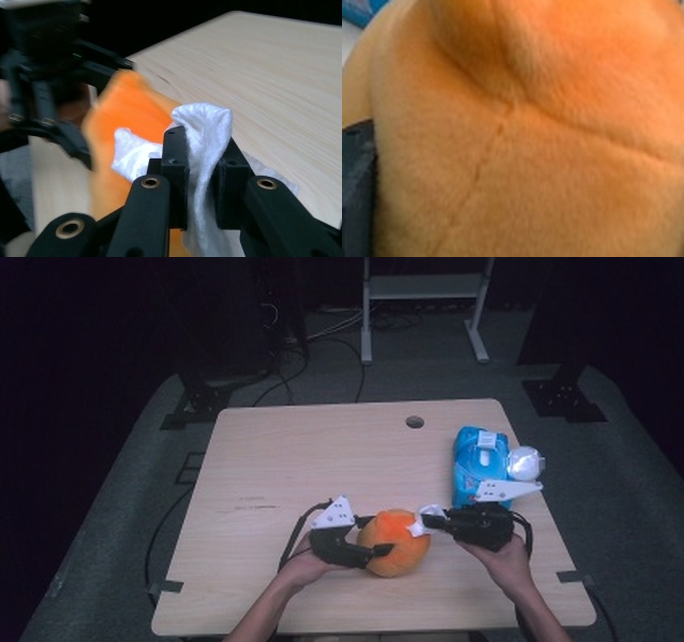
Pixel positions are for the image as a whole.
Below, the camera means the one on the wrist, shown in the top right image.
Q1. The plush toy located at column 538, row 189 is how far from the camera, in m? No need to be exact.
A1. approximately 0.07m

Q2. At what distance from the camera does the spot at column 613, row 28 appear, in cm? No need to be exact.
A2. approximately 8cm

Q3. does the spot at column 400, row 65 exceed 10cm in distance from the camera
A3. nope

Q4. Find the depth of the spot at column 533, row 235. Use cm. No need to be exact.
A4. approximately 8cm

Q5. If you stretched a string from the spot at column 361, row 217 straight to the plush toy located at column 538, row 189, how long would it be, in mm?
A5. approximately 27mm

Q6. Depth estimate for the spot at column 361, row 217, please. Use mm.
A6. approximately 75mm

